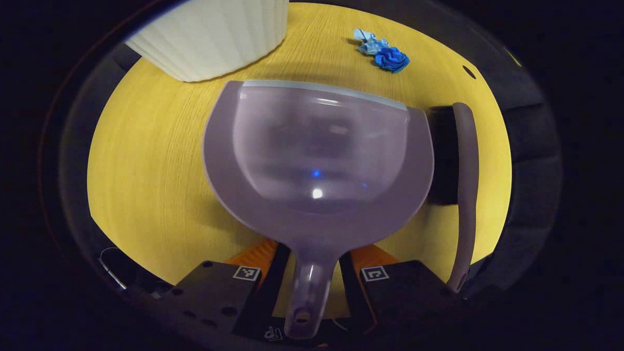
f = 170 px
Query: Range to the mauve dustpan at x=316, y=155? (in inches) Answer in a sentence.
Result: Measured from the camera, the mauve dustpan at x=316, y=155 is 5.7 inches away.
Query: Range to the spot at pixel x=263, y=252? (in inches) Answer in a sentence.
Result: Measured from the camera, the spot at pixel x=263, y=252 is 4.0 inches away.
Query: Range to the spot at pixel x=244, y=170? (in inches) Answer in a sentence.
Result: Measured from the camera, the spot at pixel x=244, y=170 is 5.4 inches away.
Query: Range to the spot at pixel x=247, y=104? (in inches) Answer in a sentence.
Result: Measured from the camera, the spot at pixel x=247, y=104 is 5.5 inches away.
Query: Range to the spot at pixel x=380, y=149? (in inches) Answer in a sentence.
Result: Measured from the camera, the spot at pixel x=380, y=149 is 5.9 inches away.
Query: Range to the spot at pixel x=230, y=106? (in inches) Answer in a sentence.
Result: Measured from the camera, the spot at pixel x=230, y=106 is 5.2 inches away.
